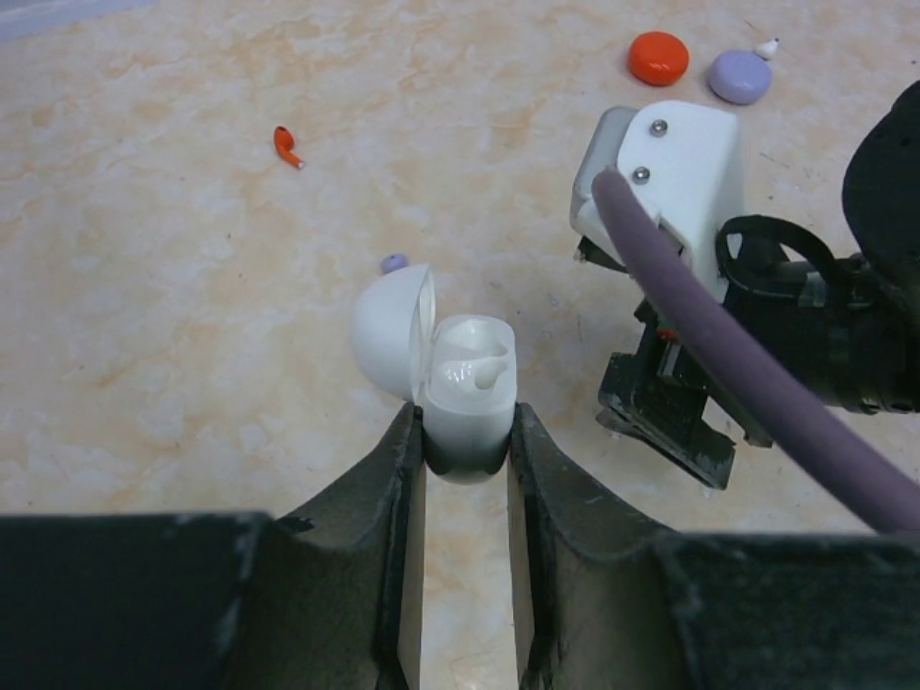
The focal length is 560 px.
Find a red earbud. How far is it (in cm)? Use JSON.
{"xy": [288, 145], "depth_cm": 39.6}
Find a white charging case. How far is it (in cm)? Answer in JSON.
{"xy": [469, 377], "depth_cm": 12.3}
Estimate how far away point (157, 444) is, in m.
0.307
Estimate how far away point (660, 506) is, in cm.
31.4
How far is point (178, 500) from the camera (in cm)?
29.6
